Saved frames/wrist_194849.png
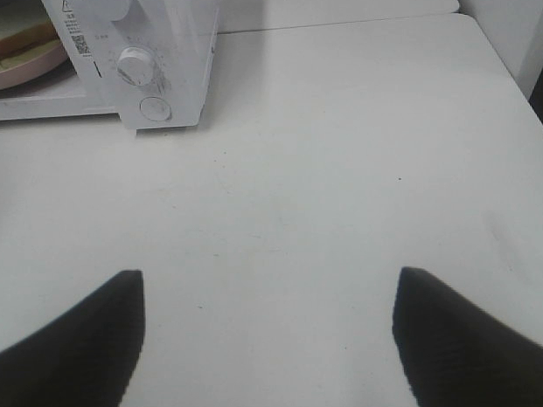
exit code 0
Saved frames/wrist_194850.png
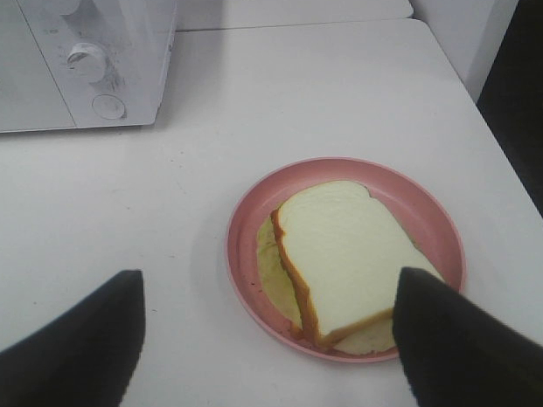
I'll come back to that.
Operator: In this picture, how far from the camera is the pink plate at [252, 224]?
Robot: Approx. 42.6 cm
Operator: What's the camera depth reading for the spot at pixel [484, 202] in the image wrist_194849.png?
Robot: Approx. 44.1 cm
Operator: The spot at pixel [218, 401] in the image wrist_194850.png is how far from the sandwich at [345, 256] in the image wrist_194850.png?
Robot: Approx. 14.7 cm
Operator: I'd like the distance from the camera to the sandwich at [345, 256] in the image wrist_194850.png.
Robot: Approx. 35.4 cm
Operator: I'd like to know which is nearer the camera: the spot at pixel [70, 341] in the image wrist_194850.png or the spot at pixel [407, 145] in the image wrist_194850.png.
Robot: The spot at pixel [70, 341] in the image wrist_194850.png
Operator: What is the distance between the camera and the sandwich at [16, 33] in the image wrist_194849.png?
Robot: Approx. 54.9 cm
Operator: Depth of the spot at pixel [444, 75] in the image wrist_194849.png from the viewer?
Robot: Approx. 57.8 cm
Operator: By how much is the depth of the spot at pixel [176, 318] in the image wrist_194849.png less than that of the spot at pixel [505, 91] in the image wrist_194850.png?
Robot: 127.7 cm
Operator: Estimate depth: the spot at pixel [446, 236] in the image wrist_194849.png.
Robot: Approx. 41.9 cm
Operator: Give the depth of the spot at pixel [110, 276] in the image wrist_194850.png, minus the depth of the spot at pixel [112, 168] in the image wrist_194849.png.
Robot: -10.9 cm
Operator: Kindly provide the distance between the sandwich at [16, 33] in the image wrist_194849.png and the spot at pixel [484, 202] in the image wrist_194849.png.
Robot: Approx. 58.7 cm
